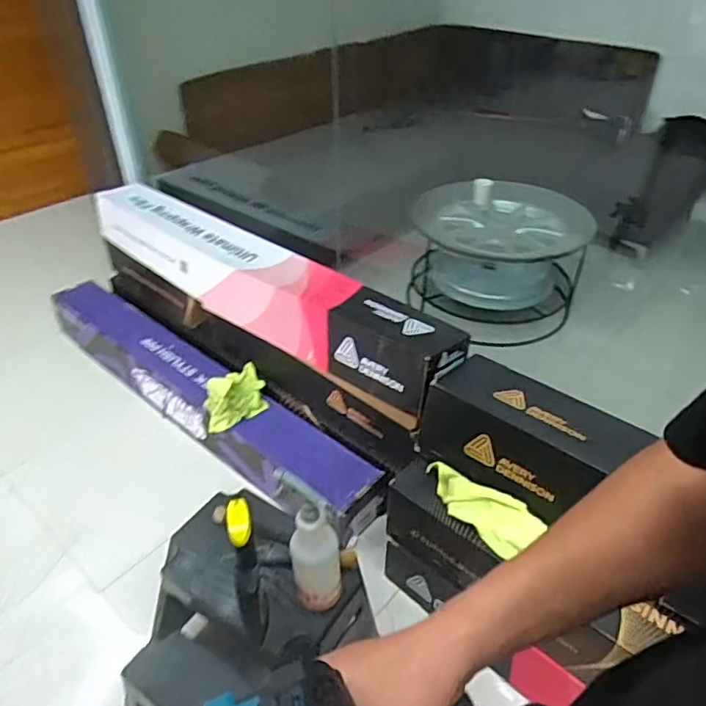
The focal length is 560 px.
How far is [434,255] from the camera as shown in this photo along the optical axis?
223.5 cm

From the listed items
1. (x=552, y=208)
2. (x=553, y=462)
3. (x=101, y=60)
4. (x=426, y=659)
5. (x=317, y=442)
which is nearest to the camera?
(x=426, y=659)

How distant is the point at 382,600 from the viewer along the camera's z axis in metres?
1.472

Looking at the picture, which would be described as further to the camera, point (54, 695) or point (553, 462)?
point (54, 695)

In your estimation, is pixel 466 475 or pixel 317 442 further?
pixel 317 442

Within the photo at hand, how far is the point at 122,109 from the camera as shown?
213.0 centimetres

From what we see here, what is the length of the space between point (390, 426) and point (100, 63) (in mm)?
1733

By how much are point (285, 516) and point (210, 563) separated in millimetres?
182

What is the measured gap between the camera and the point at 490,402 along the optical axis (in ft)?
4.116

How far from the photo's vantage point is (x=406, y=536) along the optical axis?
1386 millimetres

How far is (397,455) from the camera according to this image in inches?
60.96

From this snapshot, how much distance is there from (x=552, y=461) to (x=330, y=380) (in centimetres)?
63.7

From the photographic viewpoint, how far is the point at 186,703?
114.3 centimetres

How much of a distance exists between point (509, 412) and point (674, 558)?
0.899 m

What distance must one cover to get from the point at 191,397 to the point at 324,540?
3.516ft

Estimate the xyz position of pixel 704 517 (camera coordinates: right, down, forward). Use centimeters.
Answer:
(21.7, 10.2, 34.7)

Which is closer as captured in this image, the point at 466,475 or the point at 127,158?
the point at 466,475

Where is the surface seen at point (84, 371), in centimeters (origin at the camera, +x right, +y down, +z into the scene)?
(-114.6, 8.0, 239.9)

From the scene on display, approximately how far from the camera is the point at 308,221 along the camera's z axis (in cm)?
204.0

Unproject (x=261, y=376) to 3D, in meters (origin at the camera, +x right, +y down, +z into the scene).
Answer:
(-0.307, 0.080, 1.888)

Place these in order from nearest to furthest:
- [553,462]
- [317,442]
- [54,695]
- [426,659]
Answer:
[426,659], [553,462], [54,695], [317,442]

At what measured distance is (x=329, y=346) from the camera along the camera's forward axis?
1.501m

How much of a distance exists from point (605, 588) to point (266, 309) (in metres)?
1.383
